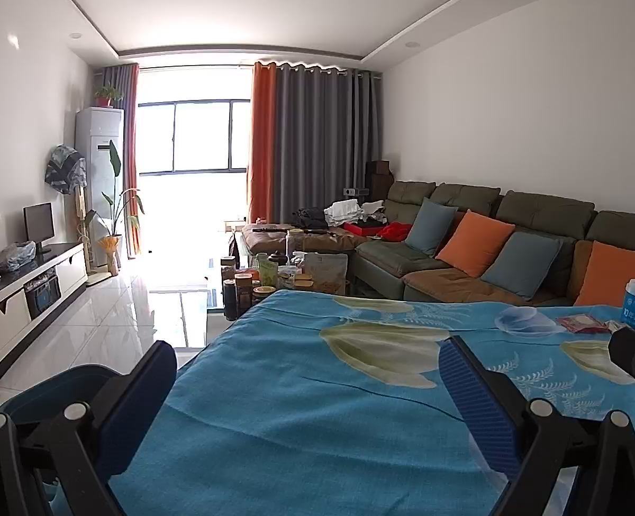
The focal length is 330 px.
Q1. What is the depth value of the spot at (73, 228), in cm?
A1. 251.2 centimetres

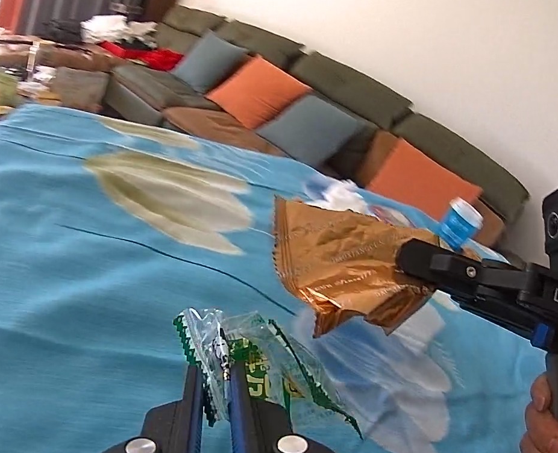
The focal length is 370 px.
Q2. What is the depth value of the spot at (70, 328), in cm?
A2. 15.4 centimetres

